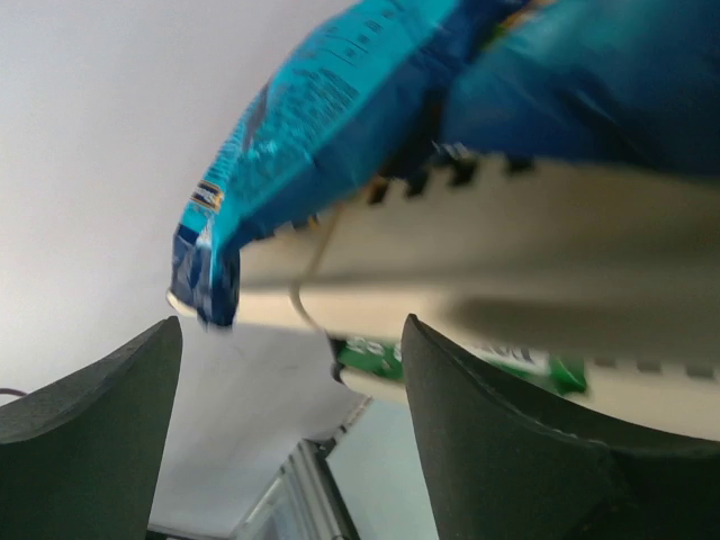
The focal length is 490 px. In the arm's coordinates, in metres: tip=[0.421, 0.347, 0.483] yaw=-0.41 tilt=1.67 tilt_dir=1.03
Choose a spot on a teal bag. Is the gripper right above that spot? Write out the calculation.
Teal bag: pixel (343, 113)
Where the gripper would land: (368, 366)
Error right in the image: about 0.043 m (measured parallel to the ground, though from here the point appears left of the landing spot)
Error up in the image: about 0.067 m
Image right, in the arm's axes = (cos(yaw), sin(yaw)) = (cos(-0.41), sin(-0.41)) = (0.917, -0.399)
Image up, in the arm's axes = (-sin(yaw), cos(yaw)) = (0.399, 0.917)
Move = error right * image right + error up * image up = 0.043 * (0.917, -0.399) + 0.067 * (0.399, 0.917) = (0.066, 0.044) m
Goal = tip + move = (0.421, 0.347) + (0.066, 0.044) = (0.487, 0.391) m
Length of the move = sqrt(0.066^2 + 0.044^2) = 0.079 m
Lined up (within 0.02 m)? 0.079 >= 0.02, so no
